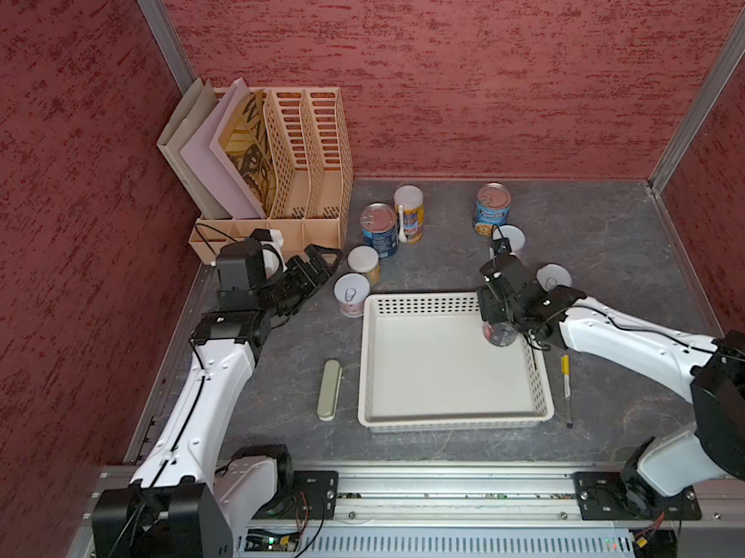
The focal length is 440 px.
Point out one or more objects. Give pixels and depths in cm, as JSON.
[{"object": "yellow black patterned magazine", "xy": [248, 140], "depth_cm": 100.4}, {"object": "beige folder", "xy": [199, 101], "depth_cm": 95.7}, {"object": "yellow capped pen", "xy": [566, 359], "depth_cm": 89.9}, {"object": "beige oblong case", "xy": [332, 371], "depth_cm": 85.7}, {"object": "pink folder", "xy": [207, 153], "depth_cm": 88.1}]
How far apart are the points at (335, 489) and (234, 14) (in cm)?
92.6
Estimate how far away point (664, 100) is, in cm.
107.2
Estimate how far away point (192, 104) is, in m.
0.951
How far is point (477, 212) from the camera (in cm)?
106.4
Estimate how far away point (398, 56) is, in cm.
98.0
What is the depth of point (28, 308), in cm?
62.5
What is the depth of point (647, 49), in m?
0.970
